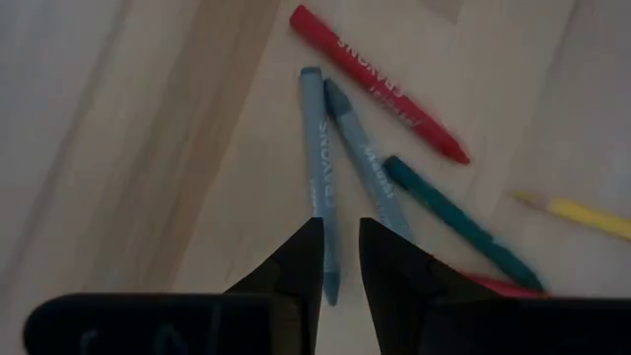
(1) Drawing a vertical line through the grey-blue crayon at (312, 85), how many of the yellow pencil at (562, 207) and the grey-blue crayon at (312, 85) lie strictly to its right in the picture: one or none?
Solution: one
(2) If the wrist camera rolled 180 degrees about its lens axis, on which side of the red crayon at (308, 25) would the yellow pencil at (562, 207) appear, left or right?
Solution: left
